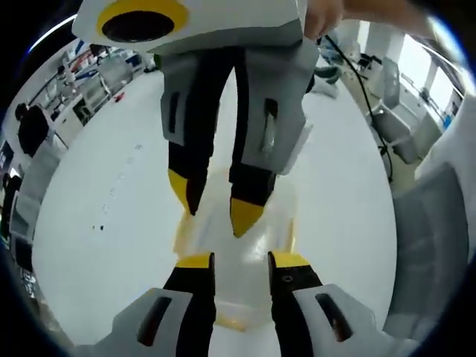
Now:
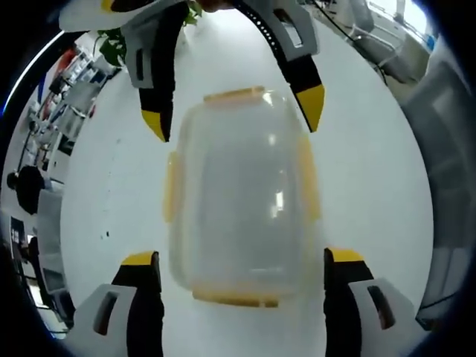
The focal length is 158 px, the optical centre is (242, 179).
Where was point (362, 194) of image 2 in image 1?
[329, 267]
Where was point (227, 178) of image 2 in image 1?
[229, 227]
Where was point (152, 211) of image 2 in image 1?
[155, 229]
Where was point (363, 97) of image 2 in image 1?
[359, 186]
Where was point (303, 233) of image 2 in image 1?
hidden
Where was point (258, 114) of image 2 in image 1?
hidden
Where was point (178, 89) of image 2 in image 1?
hidden
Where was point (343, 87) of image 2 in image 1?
[346, 174]
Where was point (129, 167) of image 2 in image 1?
[142, 179]
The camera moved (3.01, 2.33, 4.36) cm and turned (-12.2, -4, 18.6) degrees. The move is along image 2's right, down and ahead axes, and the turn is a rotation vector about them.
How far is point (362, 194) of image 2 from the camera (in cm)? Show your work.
Match in image 1: (329, 267)
Lens distortion: too large to triangulate
Depth ~ 14.6 cm
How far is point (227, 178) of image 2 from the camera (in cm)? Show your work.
Match in image 1: (229, 227)
Lens distortion: small
Corrected for the turn = (229, 227) rotated by (12.2, 4, -18.6) degrees = (250, 192)
Shift in x = 250 - 227 = 23 px
Pixels from centre = 250 - 242 = 8 px
Depth = (focal length * move right - pixels from centre * move ahead) / shift = (158 * 3.01 - 8 * 4.36) / 23 = (475.58 - 34.88) / 23 = 440.7 / 23 = 19.2 cm
